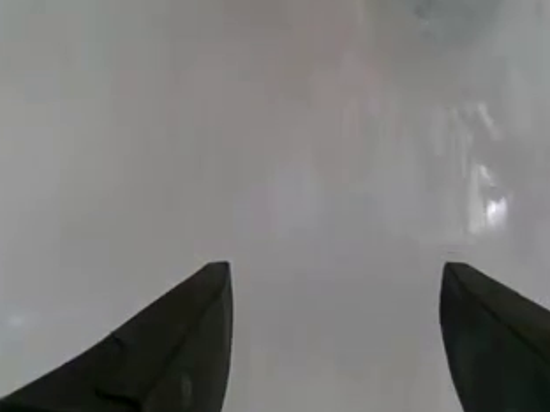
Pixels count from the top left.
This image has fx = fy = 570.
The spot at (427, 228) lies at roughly 24.7 centimetres from the camera.
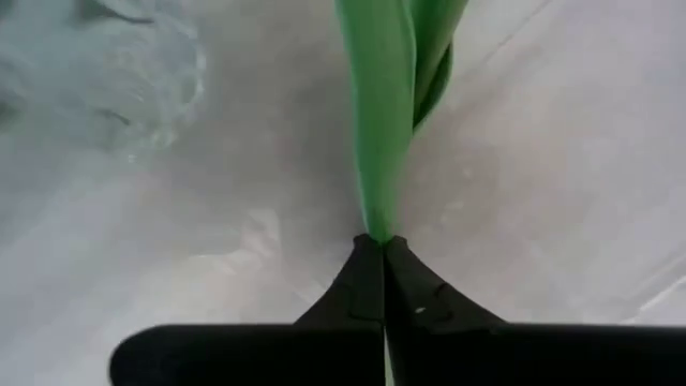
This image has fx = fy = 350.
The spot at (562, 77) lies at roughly 10.4 centimetres from the camera.
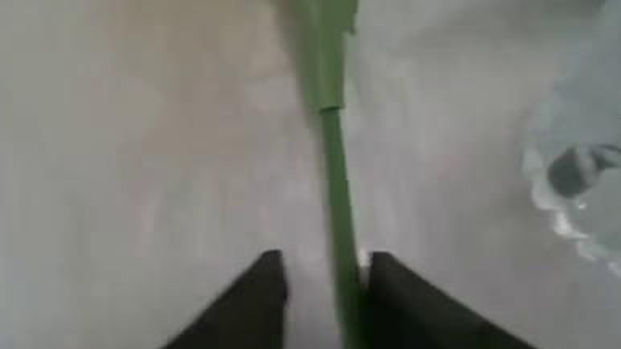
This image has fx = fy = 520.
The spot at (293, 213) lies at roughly 11.4 centimetres from the camera.
